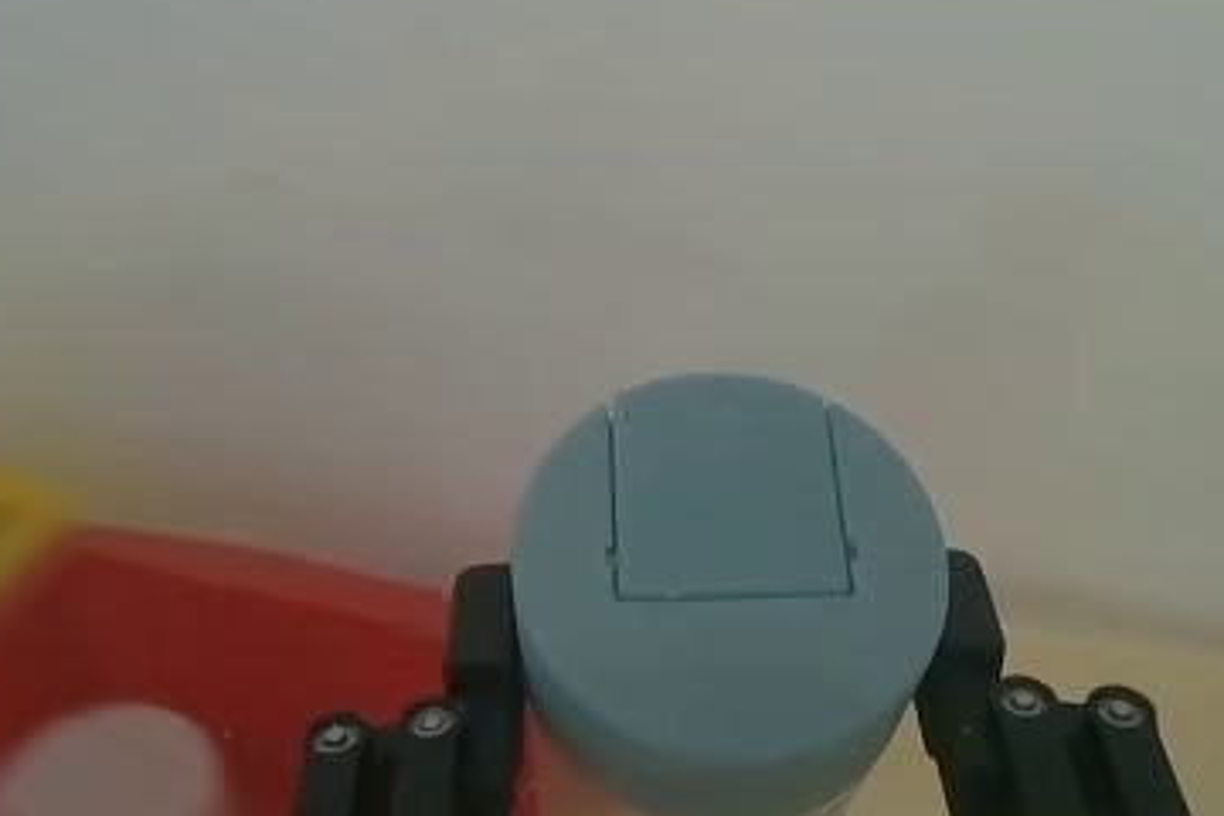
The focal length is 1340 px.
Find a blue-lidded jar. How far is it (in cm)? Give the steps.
Pixel: (732, 552)
Opposite edges: (523, 650), (943, 608)
Apparent size = √((943 - 523)² + (650 - 608)²) = 422 px
True size ≈ 4.7 cm
Depth = focal length × true size / apparent size = 1340 × 4.7 / 422 = 14.9 cm
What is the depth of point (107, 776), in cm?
29.5
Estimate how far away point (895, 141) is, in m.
0.281
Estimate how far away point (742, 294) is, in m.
0.317
